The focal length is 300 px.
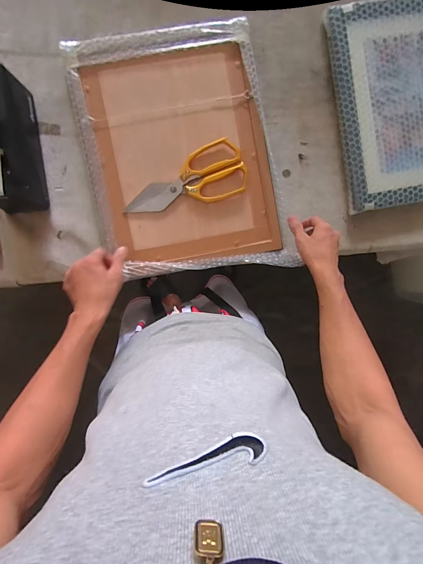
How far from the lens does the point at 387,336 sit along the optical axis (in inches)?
56.65

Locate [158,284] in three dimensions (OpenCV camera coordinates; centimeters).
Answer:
(-22.7, 1.3, 128.2)

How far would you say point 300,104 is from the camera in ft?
1.855

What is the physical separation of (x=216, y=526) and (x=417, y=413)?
64.37 inches

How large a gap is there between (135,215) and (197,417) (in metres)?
0.397

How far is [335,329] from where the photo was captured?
1.386 feet

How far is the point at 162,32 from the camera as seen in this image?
0.508 meters

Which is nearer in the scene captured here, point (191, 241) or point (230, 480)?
point (230, 480)

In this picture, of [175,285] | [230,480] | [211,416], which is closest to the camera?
[230,480]

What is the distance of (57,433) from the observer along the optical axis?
352 mm

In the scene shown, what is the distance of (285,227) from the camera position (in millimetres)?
577

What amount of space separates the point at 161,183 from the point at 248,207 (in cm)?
16.3

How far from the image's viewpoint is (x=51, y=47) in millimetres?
530

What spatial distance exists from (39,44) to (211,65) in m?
0.309

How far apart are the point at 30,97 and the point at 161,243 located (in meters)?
0.338

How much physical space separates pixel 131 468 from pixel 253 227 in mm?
446

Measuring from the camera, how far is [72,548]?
15.1 centimetres

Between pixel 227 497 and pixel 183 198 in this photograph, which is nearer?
pixel 227 497

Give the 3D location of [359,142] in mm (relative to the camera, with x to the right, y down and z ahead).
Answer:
(274, -259, 549)

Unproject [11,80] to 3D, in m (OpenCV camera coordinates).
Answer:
(-0.313, -0.315, 0.464)

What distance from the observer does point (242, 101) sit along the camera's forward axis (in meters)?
0.535

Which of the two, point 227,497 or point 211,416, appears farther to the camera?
point 211,416

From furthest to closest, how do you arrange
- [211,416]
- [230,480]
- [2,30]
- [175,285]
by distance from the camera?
[175,285] → [2,30] → [211,416] → [230,480]
